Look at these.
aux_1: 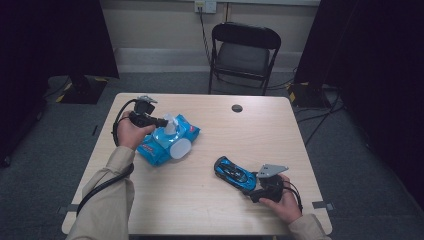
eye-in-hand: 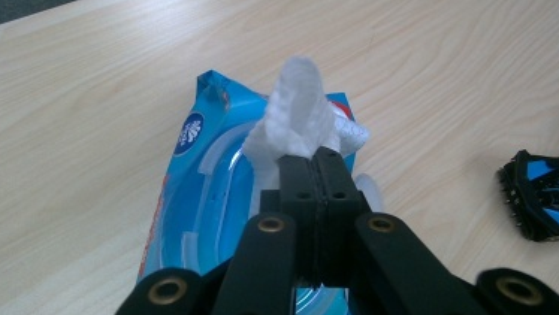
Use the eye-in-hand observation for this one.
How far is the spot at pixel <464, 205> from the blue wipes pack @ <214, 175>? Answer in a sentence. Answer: The estimated distance from the blue wipes pack @ <214, 175> to the spot at pixel <464, 205> is 213 millimetres.
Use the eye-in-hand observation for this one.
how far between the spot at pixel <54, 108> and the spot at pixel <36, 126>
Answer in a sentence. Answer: The actual distance between the spot at pixel <54, 108> and the spot at pixel <36, 126> is close to 18 millimetres.
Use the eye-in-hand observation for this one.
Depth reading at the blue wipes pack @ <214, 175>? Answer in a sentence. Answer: Looking through the camera, the blue wipes pack @ <214, 175> is about 150 millimetres away.
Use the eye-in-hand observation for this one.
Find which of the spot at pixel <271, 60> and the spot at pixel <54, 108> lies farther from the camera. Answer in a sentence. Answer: Of the spot at pixel <271, 60> and the spot at pixel <54, 108>, the more distant from the viewpoint is the spot at pixel <271, 60>.
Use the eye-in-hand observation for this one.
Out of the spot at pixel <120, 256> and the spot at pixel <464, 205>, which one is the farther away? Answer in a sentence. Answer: Ranking the spot at pixel <120, 256> and the spot at pixel <464, 205> by depth, the farther comes out as the spot at pixel <464, 205>.
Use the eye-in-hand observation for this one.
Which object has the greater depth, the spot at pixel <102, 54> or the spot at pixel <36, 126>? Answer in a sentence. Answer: For the spot at pixel <102, 54> versus the spot at pixel <36, 126>, the deeper object is the spot at pixel <102, 54>.
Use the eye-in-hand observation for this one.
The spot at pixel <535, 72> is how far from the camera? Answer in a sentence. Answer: The distance from the camera to the spot at pixel <535, 72> is 350 millimetres.
